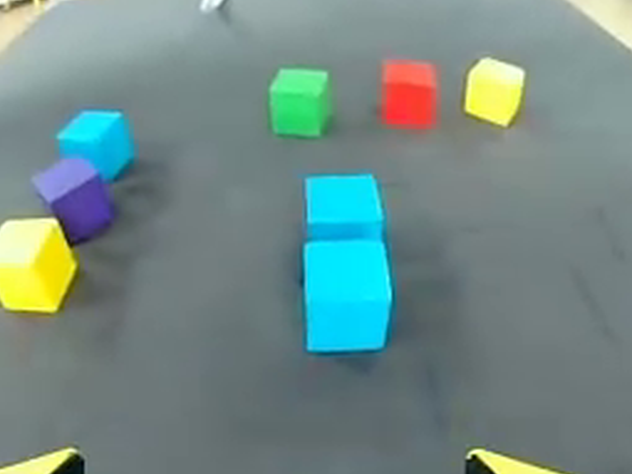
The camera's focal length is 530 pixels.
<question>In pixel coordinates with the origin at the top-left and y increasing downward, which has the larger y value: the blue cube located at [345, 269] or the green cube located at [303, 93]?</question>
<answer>the blue cube</answer>
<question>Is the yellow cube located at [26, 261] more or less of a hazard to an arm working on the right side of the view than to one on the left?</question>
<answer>less</answer>
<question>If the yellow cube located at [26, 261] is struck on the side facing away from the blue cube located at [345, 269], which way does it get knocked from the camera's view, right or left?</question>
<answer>right</answer>
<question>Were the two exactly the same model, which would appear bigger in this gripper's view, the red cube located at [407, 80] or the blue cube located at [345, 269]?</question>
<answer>the blue cube</answer>
